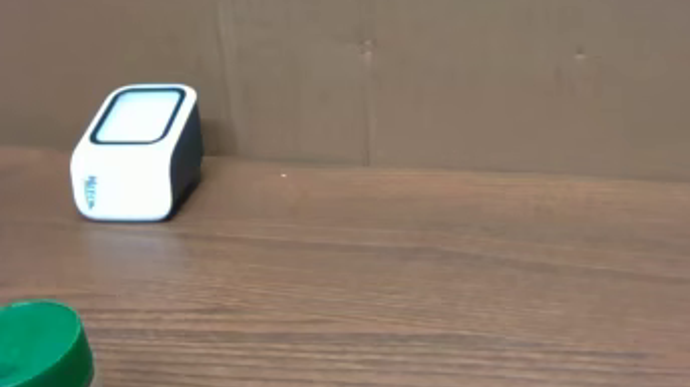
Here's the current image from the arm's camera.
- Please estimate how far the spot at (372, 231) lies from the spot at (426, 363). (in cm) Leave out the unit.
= 16.7
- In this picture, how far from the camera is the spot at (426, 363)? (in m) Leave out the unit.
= 0.381
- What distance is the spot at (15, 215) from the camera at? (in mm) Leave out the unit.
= 601
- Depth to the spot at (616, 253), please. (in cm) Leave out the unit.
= 47.3
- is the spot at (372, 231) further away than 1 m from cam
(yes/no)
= no
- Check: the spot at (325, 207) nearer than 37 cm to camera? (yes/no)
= no
